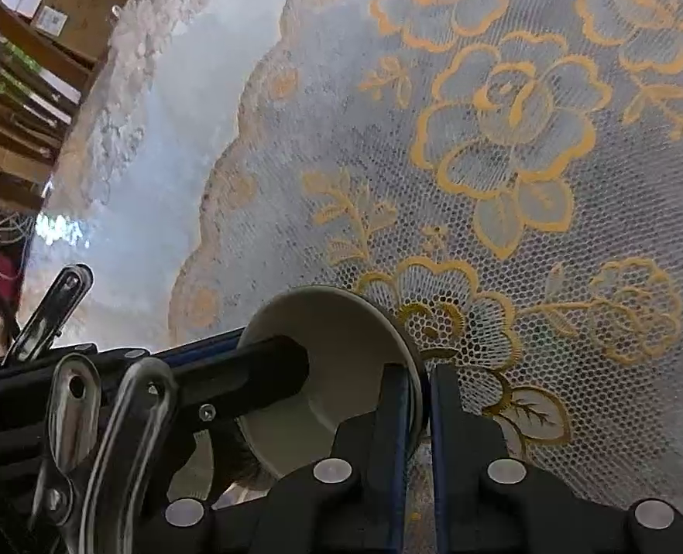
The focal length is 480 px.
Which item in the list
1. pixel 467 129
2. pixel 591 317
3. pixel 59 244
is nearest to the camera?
pixel 591 317

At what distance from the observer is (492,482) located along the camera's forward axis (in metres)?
0.074

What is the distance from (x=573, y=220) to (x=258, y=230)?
141mm

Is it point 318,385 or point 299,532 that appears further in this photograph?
point 318,385

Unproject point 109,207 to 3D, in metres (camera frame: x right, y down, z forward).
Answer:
(-0.167, -0.046, 0.309)

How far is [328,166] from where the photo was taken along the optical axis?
208 millimetres

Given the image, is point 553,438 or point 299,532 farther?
point 553,438

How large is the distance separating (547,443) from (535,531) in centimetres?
9.0

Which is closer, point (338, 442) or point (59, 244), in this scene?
point (338, 442)

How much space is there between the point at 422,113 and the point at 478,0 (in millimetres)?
62

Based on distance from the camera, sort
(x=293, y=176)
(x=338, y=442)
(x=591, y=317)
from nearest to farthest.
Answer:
(x=338, y=442) < (x=591, y=317) < (x=293, y=176)

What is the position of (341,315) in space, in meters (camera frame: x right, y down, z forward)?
(0.000, 0.011, 0.137)

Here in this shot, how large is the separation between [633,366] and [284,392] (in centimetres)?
11.0

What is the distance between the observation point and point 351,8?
220 millimetres

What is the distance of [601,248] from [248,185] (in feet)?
0.542

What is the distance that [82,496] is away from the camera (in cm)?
7.1

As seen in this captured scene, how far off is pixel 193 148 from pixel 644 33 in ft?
0.787

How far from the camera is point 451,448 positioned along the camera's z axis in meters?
0.085

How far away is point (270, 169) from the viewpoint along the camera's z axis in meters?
0.226

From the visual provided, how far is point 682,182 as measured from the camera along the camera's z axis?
12.8cm

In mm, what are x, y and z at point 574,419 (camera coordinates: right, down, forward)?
(75, 48, 138)

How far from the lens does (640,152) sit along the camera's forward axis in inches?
5.42

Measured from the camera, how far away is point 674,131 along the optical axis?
0.132m
